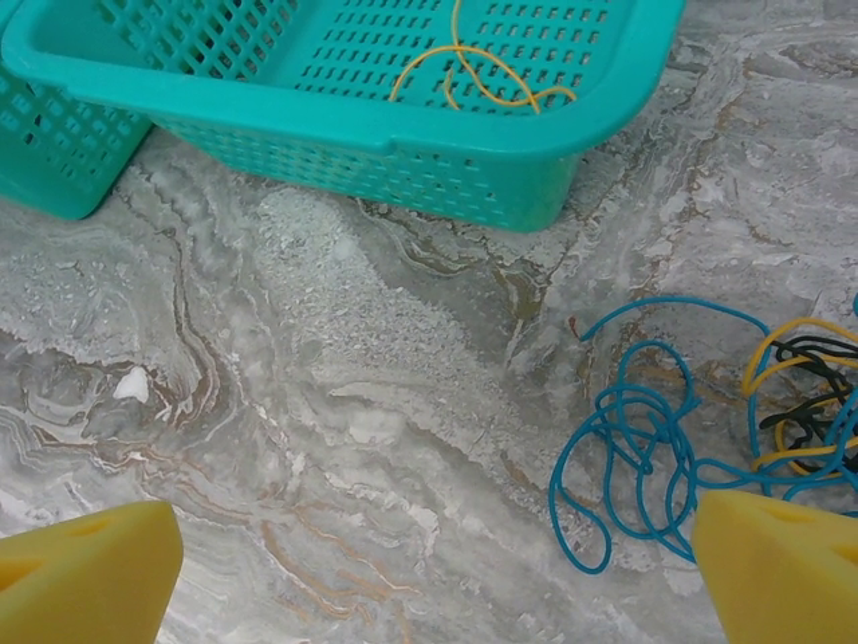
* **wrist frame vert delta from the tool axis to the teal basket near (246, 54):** up: 3in
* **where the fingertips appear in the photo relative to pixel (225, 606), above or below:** above
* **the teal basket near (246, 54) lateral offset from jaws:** left: 4in
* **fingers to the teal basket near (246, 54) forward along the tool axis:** 11in
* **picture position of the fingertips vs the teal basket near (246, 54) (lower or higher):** lower
